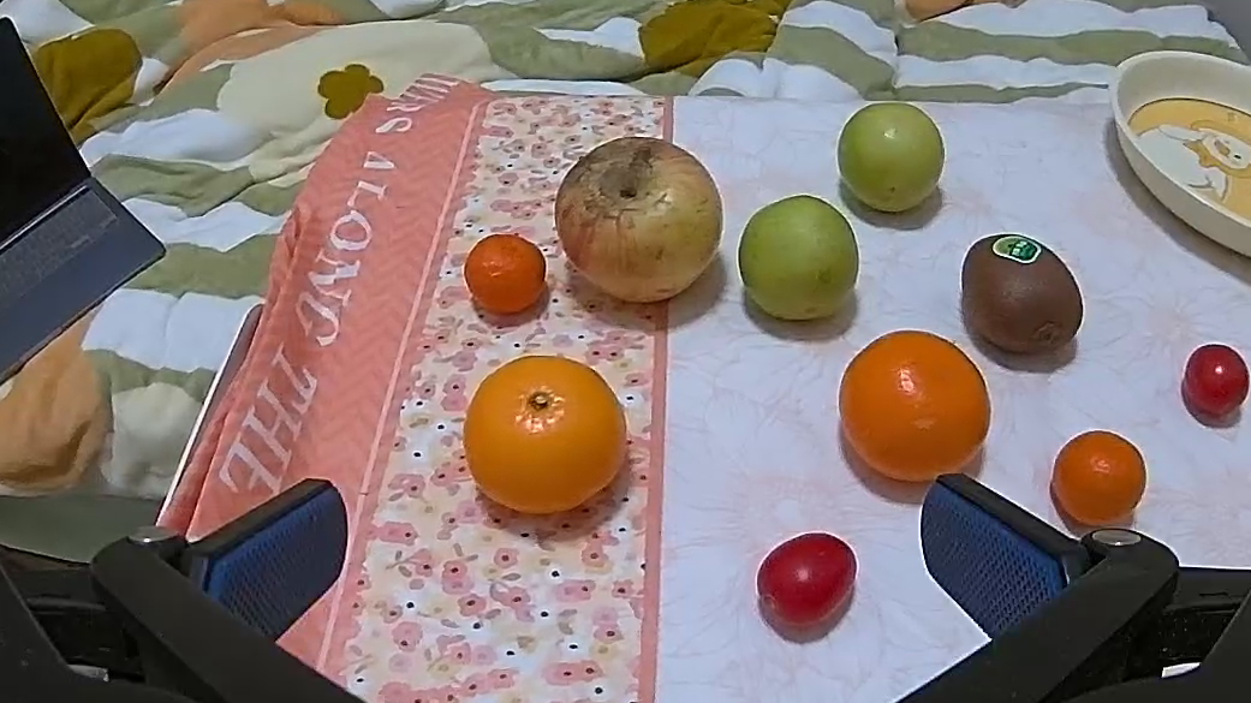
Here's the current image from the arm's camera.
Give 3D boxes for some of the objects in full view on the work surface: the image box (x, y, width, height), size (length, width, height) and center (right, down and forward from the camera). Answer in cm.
1. red cherry tomato: [756, 532, 101, 96]; [3.1, 2.7, 2.3]; [6.0, 8.1, 29.5] cm
2. orange fruit: [1050, 430, 96, 96]; [3.7, 3.0, 2.9]; [17.6, 5.4, 30.9] cm
3. orange fruit: [464, 356, 162, 157]; [5.3, 4.6, 4.7]; [-2.9, 3.7, 32.2] cm
4. orange fruit: [838, 330, 152, 152]; [5.3, 4.4, 4.2]; [10.5, 2.8, 32.7] cm
5. red cherry tomato: [1181, 344, 69, 78]; [2.9, 2.5, 2.4]; [25.9, 2.1, 33.7] cm
6. brown kiwi: [961, 233, 122, 122]; [5.1, 4.3, 4.0]; [17.2, -1.8, 36.5] cm
7. green round fruit: [738, 196, 121, 125]; [4.9, 3.7, 4.8]; [7.3, -3.3, 37.9] cm
8. orange fruit: [464, 233, 83, 82]; [3.3, 2.2, 2.9]; [-5.3, -3.0, 39.5] cm

